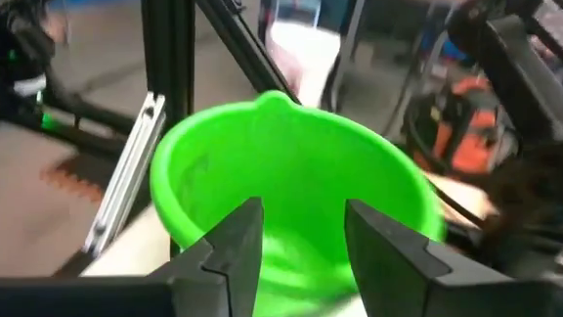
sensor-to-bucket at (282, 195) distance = 27 cm.
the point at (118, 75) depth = 226 cm.
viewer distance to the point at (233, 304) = 7 cm.
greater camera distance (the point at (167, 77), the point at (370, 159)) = The point at (167, 77).
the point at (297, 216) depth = 28 cm.
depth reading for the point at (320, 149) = 25 cm.
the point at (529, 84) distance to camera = 27 cm.
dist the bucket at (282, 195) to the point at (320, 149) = 5 cm.
